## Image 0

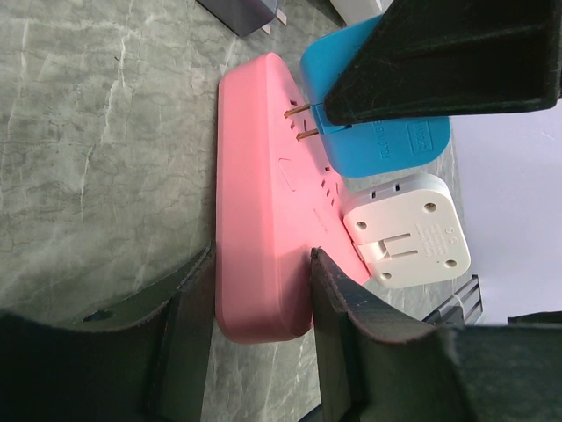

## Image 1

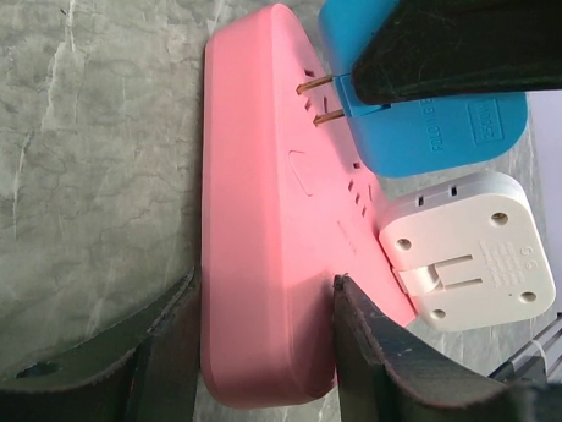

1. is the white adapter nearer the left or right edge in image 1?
right
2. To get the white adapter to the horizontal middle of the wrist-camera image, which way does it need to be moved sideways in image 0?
left
